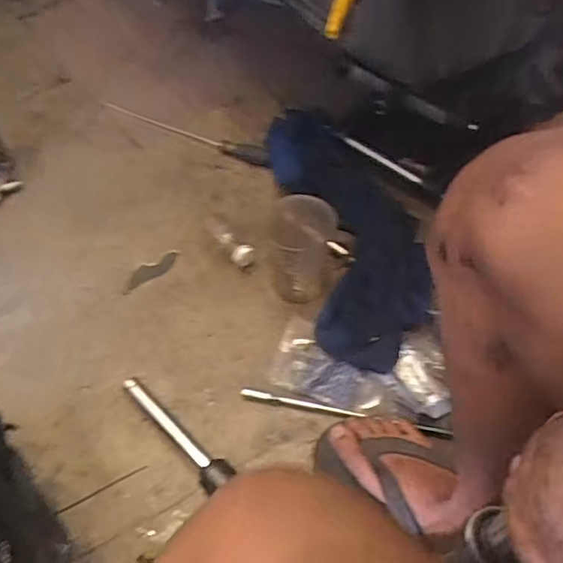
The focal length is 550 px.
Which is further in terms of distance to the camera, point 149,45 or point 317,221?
point 149,45

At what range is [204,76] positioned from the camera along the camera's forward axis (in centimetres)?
145.5

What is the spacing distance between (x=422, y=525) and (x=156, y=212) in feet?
2.098

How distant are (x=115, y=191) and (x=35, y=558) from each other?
2.211ft

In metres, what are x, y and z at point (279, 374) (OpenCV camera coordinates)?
(-0.004, 0.121, 0.714)

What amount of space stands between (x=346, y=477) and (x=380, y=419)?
8.3 centimetres

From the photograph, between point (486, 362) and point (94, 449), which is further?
point (94, 449)

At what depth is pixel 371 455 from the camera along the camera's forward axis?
0.617m

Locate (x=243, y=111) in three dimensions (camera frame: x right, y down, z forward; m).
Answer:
(-0.079, -0.343, 1.106)

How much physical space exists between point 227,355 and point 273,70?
2.480ft

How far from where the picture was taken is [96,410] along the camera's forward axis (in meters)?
0.708

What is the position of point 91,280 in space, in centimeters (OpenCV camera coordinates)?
(-30.5, -0.2, 85.4)

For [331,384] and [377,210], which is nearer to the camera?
[331,384]

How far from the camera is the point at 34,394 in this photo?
2.369ft

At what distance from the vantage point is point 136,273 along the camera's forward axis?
0.839m

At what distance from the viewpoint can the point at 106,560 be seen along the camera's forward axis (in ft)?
1.941

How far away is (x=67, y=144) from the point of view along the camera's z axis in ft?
3.414

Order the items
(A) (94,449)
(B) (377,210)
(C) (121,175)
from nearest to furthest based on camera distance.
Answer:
(A) (94,449) → (B) (377,210) → (C) (121,175)

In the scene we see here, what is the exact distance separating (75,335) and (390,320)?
447 mm

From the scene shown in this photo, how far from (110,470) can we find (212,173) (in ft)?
1.826

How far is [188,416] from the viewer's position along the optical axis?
699mm

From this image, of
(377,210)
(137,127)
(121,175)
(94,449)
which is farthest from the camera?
(137,127)

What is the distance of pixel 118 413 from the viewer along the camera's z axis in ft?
2.310
